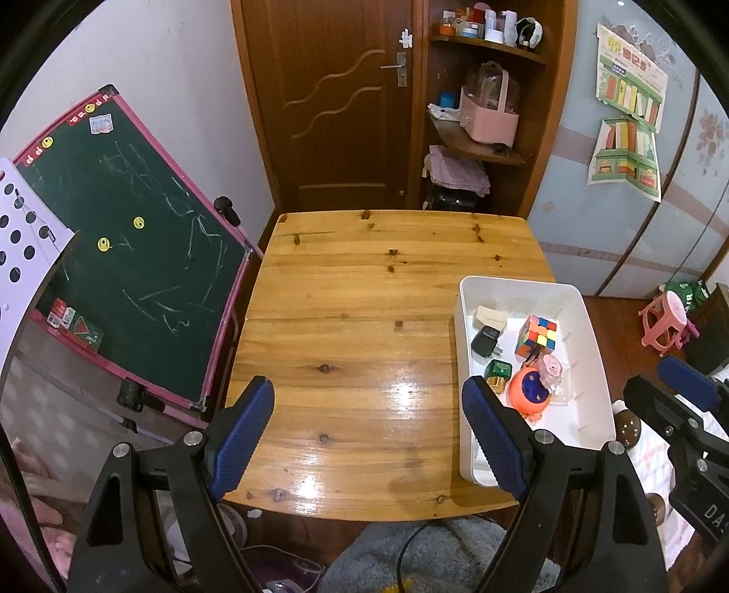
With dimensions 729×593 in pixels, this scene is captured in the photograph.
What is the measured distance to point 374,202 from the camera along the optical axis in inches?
66.07

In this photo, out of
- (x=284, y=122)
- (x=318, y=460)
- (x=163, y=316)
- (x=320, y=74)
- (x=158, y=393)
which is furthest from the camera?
(x=284, y=122)

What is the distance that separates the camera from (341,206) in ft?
5.61

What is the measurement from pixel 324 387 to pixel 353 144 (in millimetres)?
1376

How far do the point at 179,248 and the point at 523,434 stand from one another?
2.328 ft

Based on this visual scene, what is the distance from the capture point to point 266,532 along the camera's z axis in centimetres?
74.2

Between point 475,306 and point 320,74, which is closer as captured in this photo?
point 475,306

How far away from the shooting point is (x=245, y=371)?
0.44 meters

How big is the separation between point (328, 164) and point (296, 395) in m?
1.43

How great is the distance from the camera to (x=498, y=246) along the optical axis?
59.6 cm

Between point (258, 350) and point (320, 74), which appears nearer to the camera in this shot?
point (258, 350)

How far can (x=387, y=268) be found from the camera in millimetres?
563

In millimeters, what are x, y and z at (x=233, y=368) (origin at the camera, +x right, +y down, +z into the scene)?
(-231, 111, 445)

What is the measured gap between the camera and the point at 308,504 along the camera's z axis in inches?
12.52

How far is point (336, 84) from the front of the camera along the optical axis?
106.9cm

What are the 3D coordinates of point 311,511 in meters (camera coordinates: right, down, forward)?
(-0.075, 0.290, 0.312)

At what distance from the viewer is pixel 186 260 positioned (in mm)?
570

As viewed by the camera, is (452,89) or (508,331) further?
(452,89)

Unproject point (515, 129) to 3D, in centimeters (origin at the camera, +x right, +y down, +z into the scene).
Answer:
(56.1, -65.5, 78.3)

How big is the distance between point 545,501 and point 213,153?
1321 millimetres

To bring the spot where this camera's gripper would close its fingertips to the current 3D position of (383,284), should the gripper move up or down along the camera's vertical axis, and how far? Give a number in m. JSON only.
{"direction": "up", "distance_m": 0.075}

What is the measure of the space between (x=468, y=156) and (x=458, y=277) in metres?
0.57

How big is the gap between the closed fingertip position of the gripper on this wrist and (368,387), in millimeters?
307

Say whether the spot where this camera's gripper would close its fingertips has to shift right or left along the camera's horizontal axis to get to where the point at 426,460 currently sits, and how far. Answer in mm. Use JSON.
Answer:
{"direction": "right", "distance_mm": 88}

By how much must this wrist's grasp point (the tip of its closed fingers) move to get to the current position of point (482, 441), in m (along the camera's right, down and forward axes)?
(0.044, 0.016, -0.042)

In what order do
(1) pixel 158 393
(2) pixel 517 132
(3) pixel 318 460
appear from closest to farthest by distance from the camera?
(3) pixel 318 460
(1) pixel 158 393
(2) pixel 517 132

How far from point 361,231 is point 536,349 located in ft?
1.47
